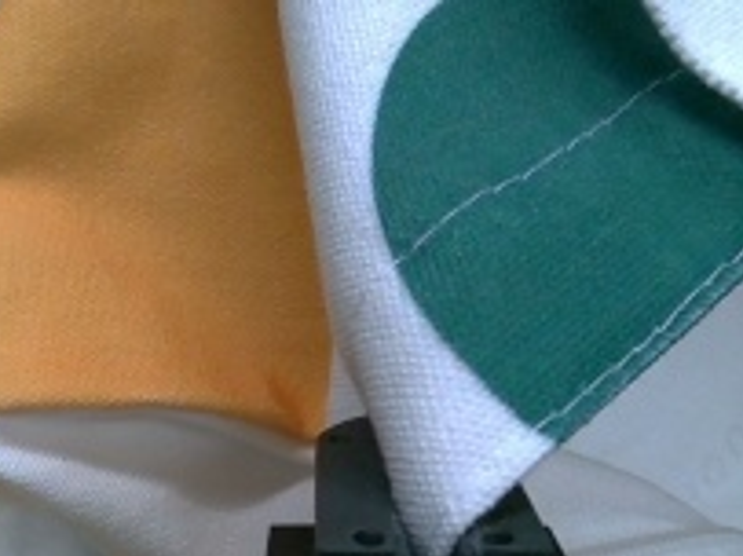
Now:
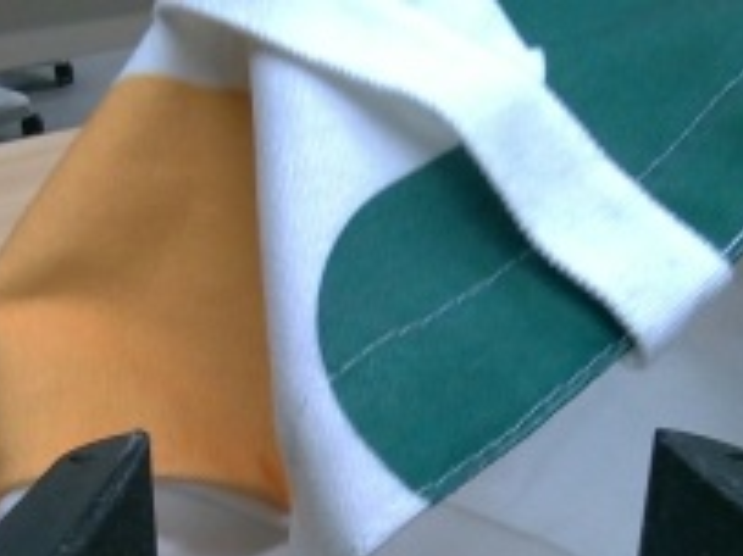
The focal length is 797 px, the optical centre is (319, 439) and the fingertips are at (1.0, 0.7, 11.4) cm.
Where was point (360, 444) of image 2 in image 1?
[447, 355]
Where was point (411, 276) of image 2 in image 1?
[502, 112]
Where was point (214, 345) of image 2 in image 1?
[210, 238]
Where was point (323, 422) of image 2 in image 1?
[392, 324]
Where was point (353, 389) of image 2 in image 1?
[431, 274]
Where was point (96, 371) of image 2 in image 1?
[61, 271]
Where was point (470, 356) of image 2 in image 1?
[594, 224]
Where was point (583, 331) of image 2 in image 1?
out of view
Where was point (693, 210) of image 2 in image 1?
out of view
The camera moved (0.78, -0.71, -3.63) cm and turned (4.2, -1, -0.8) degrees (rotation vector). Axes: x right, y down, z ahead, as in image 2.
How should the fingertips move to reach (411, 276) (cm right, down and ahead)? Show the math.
In image 1: (502, 112)
Lens distortion: small
With the camera's turn undone = (502, 112) rotated by (-4.2, 1, 0.8) degrees = (516, 180)
Disparity in x = 516 - 411 = 105 px
Pixels from centre = 516 - 319 = 197 px
Depth = (focal length × move right - pixels from centre × move ahead) / disparity = (797 × 0.78 - 197 × (-3.63)) / 105 = (621.66 - (-715.11)) / 105 = 1336.77 / 105 = 12.7 cm
Right of the camera = (x - centre x) × depth / focal length = (411 - 319) × 12.7 / 797 = 1.5 cm
Down from the camera = (y - centre y) × depth / focal length = (276 - 439) × 12.7 / 797 = -2.6 cm
Offset = (right, down, depth) - fingertips = (1.5, -2.6, 12.7) - (1.0, 0.7, 11.4) = (0.5, -3.3, 1.3) cm
Is that point where the fingertips would close? no
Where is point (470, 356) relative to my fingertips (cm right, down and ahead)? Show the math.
In image 1: (594, 224)
Lens distortion: small
With the camera's turn undone = (594, 224) rotated by (-4.2, 1, 0.8) degrees = (607, 288)
Disparity in x = 607 - 470 = 137 px
Pixels from centre = 607 - 319 = 288 px
Depth = (focal length × move right - pixels from centre × move ahead) / disparity = (797 × 0.78 - 288 × (-3.63)) / 137 = (621.66 - (-1045.44)) / 137 = 1667.1 / 137 = 12.2 cm
Right of the camera = (x - centre x) × depth / focal length = (470 - 319) × 12.2 / 797 = 2.3 cm
Down from the camera = (y - centre y) × depth / focal length = (356 - 439) × 12.2 / 797 = -1.3 cm
Offset = (right, down, depth) - fingertips = (2.3, -1.3, 12.2) - (1.0, 0.7, 11.4) = (1.3, -2.0, 0.8) cm
Is that point where the fingertips would close? maybe
